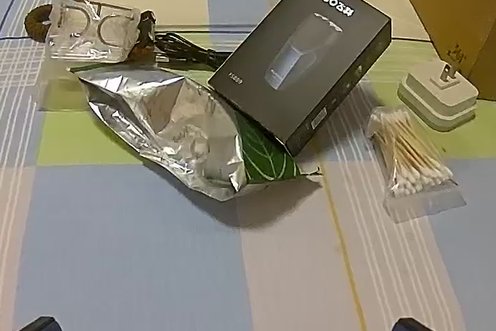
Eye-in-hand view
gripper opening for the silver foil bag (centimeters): 6.4
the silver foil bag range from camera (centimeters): 35.9
